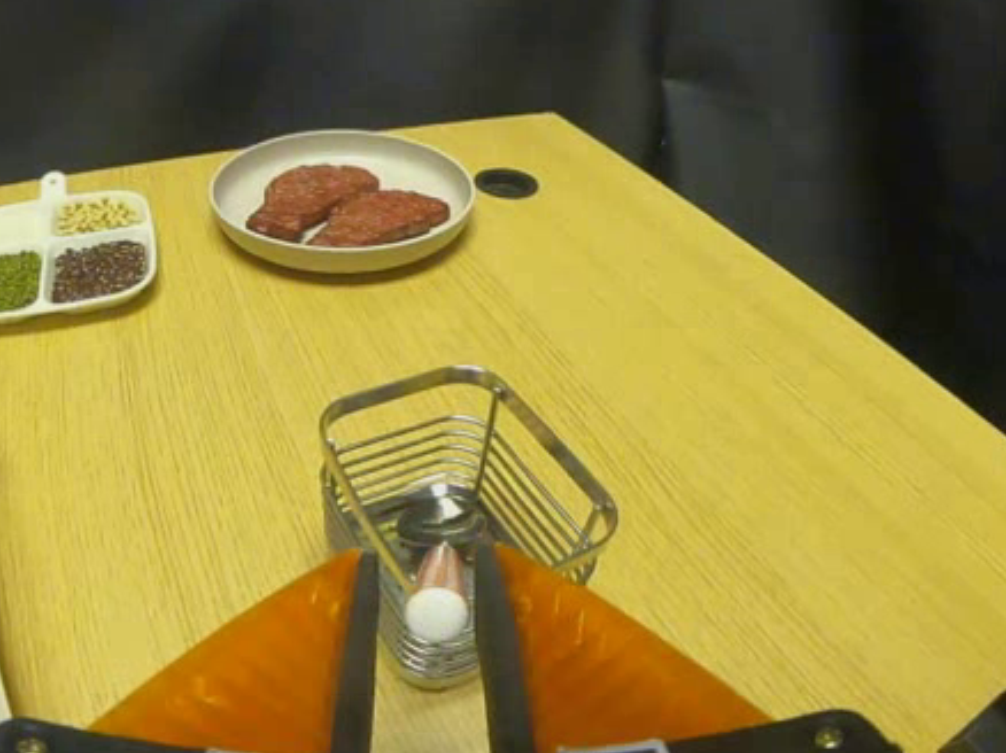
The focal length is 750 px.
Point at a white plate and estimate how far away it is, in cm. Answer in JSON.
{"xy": [409, 164], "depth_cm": 61.9}
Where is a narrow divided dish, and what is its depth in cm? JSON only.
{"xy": [42, 251], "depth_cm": 48.7}
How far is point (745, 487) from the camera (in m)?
0.326
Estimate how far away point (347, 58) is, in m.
0.870
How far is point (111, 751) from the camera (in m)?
0.067
